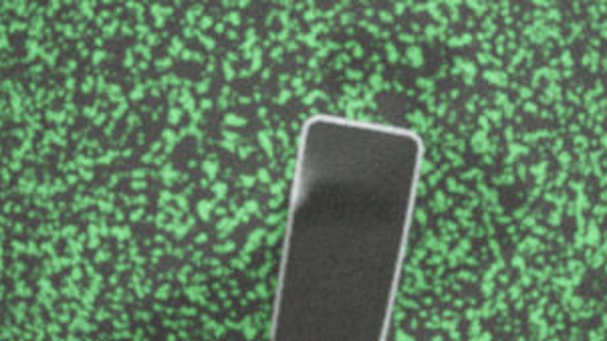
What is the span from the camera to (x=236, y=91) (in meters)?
0.267

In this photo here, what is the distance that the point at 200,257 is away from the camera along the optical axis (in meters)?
0.273

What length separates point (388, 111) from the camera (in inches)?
10.44

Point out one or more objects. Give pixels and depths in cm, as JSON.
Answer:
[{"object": "phone", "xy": [345, 239], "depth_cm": 26.2}]

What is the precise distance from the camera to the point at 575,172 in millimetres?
264
